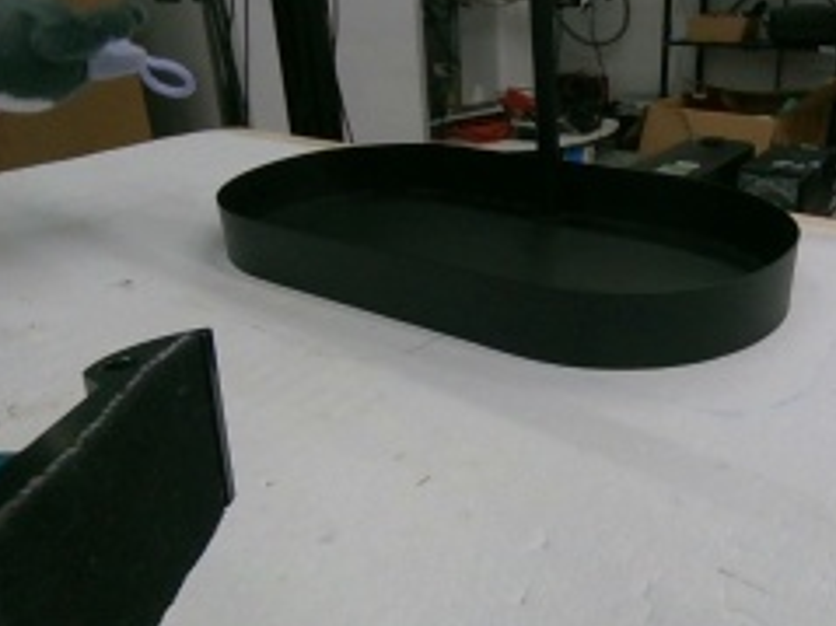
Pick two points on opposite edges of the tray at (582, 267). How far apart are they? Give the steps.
True size ~ 25.1 cm
Edges: (222, 213), (787, 294)
Size in the image = sqrt((787 - 222)**2 + (294 - 213)**2) = 571 px
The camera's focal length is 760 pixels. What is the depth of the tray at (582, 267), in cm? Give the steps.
Distance = focal length * true size / size in the image = 760 * 25.1 / 571 = 33.4 cm
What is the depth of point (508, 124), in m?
2.964
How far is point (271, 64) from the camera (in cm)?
151.6
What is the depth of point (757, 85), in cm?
312.2
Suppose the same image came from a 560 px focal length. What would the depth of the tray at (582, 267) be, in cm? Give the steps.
Distance = focal length * true size / size in the image = 560 * 25.1 / 571 = 24.6 cm
